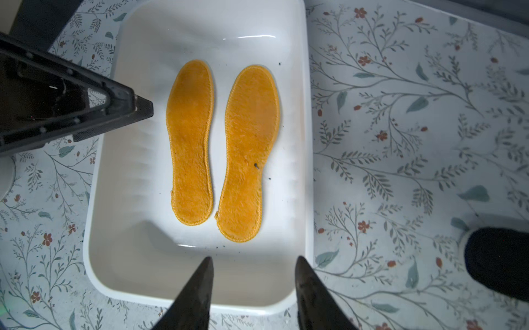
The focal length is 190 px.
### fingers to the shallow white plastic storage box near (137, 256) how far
~20.4 centimetres

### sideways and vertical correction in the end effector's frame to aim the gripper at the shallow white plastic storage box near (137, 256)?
14.7 centimetres to the left, 11.0 centimetres down

